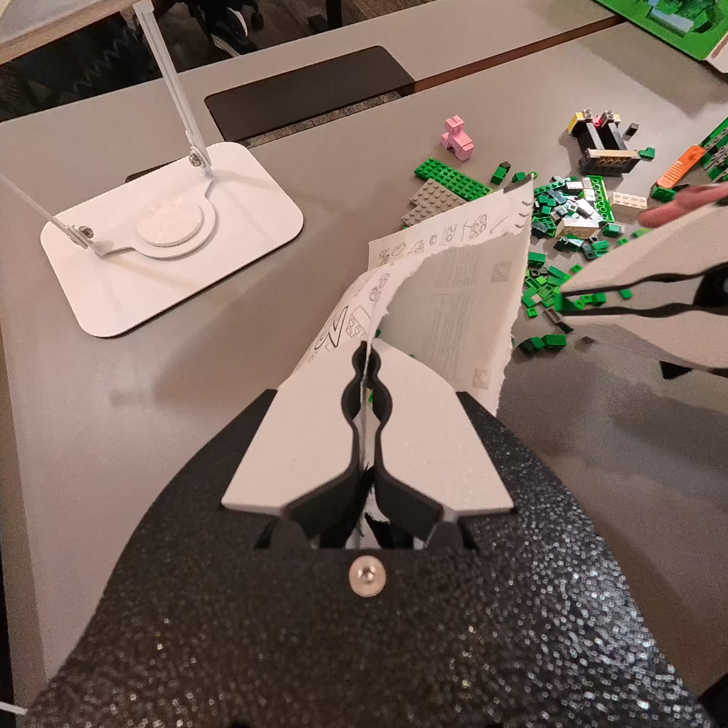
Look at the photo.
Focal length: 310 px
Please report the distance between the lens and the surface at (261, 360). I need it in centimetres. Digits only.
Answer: 26.1
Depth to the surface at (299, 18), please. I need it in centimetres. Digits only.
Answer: 174.7
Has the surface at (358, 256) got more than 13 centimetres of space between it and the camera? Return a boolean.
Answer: true
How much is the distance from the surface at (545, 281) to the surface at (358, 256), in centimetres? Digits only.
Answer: 17.8
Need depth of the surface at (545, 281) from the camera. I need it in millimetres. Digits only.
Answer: 285
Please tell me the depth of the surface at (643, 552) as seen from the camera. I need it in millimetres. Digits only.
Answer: 211
